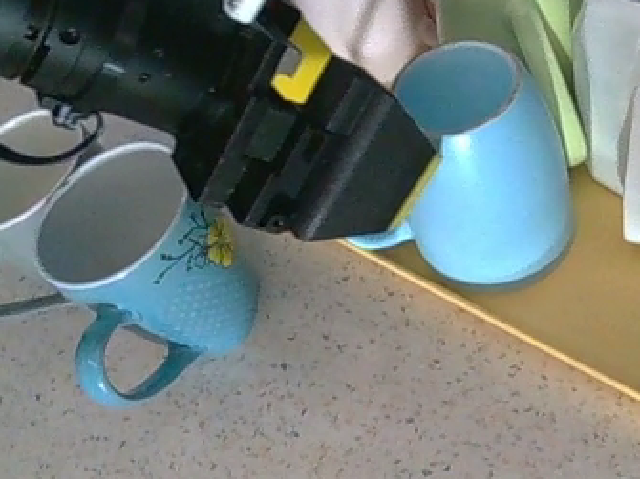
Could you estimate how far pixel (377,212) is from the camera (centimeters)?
27 cm
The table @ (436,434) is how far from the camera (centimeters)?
34 cm
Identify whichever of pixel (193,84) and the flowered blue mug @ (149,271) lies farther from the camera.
The flowered blue mug @ (149,271)
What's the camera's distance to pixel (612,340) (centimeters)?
33 cm
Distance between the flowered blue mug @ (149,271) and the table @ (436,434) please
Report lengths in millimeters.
149 mm
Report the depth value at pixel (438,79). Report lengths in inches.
13 in
